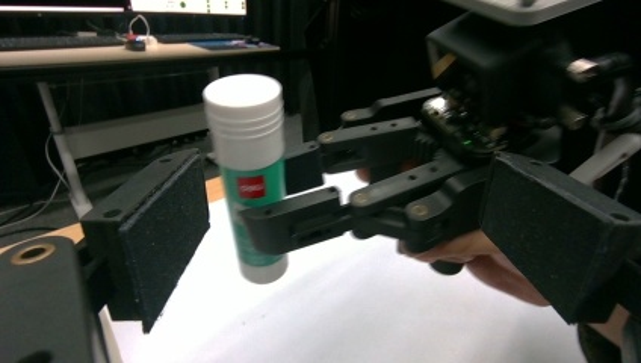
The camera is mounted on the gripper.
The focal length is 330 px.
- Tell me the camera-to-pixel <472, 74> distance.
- 12.4 centimeters
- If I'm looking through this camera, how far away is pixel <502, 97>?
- 12.0 centimeters
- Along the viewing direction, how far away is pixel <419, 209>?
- 12.4 centimeters
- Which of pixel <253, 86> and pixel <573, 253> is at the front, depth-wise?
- Pixel <573, 253>
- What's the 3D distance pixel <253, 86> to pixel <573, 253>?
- 10.2 centimeters
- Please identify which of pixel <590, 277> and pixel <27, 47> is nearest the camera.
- Pixel <590, 277>
